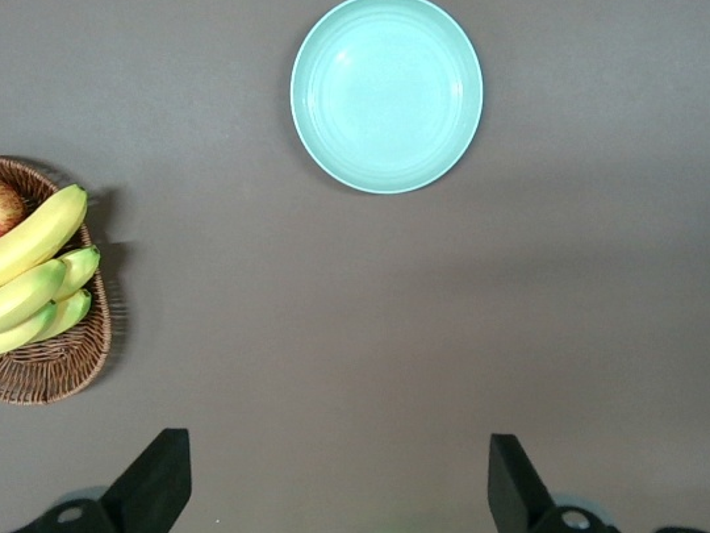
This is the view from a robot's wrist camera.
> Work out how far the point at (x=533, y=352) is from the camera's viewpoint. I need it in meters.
Approximately 0.617 meters
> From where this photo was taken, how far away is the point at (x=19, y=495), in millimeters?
Approximately 652 millimeters
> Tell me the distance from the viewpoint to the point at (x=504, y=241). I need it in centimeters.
Approximately 58.4 centimeters
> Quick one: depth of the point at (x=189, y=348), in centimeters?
Approximately 61.0 centimeters
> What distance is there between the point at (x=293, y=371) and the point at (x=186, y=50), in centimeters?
Approximately 37.5 centimeters
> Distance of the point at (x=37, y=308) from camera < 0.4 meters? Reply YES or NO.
NO
